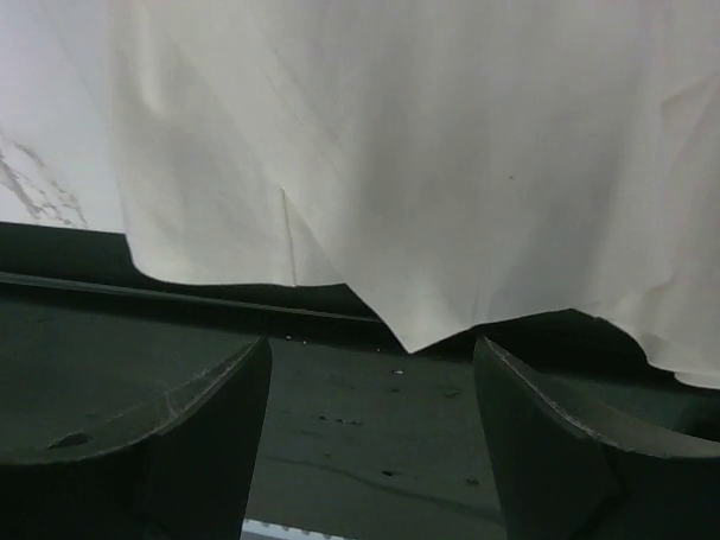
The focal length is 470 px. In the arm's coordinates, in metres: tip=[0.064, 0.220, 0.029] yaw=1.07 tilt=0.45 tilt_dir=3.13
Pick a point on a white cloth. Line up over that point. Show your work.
White cloth: pixel (478, 160)
Going straight down, the gripper lands at: (382, 322)
Error right in the image ≈ 0.028 m
Error up in the image ≈ 0.057 m
Image right, in the arm's axes = (cos(yaw), sin(yaw)) = (cos(1.07), sin(1.07)) = (0.480, 0.877)
Image up, in the arm's axes = (-sin(yaw), cos(yaw)) = (-0.877, 0.480)
Move = error right × image right + error up × image up = 0.028 × (0.480, 0.877) + 0.057 × (-0.877, 0.480) = (-0.037, 0.052) m
New position = tip + move = (0.064, 0.220) + (-0.037, 0.052) = (0.027, 0.272) m
Distance to move = √((-0.037)² + 0.052²) = 0.064 m
Lined up to begin with (within 0.02 m)? 0.064 ≥ 0.02, so no
